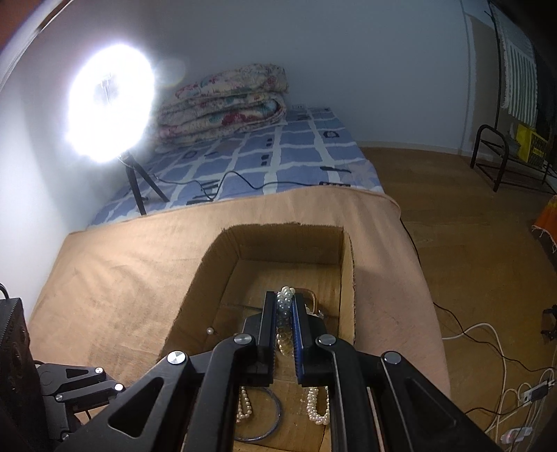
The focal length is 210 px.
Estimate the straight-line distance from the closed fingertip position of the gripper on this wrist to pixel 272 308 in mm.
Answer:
27

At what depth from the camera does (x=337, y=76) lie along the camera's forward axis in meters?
1.020

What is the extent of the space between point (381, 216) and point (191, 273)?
1.113 ft

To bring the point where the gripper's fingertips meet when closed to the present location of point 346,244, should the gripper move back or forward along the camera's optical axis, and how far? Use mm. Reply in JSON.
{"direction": "forward", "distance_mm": 112}

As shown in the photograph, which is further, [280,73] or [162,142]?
[162,142]

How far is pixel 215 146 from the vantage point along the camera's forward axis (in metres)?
0.815

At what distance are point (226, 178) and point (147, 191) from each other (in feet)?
1.036

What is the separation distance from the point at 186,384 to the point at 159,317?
0.264 metres

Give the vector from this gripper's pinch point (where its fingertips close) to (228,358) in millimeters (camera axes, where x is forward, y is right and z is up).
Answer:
(-62, -20, -5)

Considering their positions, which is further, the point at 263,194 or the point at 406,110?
the point at 406,110

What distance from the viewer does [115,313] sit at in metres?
0.279

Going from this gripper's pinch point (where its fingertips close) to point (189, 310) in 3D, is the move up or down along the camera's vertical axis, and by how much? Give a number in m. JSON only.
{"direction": "down", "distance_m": 0.039}

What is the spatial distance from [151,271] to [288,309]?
1.061 ft

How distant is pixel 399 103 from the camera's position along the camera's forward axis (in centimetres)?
107.5

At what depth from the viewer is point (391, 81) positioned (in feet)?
3.199

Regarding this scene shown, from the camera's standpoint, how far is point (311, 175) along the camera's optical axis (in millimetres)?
498

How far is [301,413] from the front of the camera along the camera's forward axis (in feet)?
0.517

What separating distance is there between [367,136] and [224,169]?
3.854ft

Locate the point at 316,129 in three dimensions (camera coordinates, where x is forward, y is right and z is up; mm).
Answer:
(792, 151, 468)

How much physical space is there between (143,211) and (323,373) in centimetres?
57.0

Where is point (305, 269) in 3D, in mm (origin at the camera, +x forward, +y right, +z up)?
(289, 34, -37)

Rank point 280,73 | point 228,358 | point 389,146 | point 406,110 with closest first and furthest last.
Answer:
point 228,358
point 280,73
point 406,110
point 389,146

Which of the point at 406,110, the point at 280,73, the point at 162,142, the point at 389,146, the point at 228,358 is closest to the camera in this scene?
the point at 228,358

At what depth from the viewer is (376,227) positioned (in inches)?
13.16

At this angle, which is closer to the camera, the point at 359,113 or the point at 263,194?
the point at 263,194

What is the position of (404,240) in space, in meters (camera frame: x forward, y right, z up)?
(0.312, 0.206, 0.003)

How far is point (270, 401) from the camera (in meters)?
0.172
